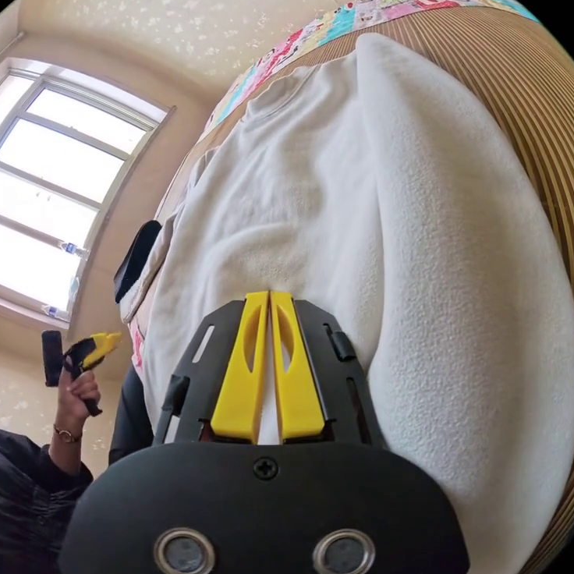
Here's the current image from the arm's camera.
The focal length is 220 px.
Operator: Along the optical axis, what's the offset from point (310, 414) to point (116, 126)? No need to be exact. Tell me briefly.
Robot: It's 1.3 meters farther away.
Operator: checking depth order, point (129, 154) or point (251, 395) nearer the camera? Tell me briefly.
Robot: Point (251, 395).
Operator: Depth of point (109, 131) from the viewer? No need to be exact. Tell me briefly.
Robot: I'd estimate 1.4 meters.
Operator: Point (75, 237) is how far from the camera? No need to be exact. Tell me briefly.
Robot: That's 1.3 meters.
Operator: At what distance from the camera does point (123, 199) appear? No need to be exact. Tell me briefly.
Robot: 1.4 meters, roughly.
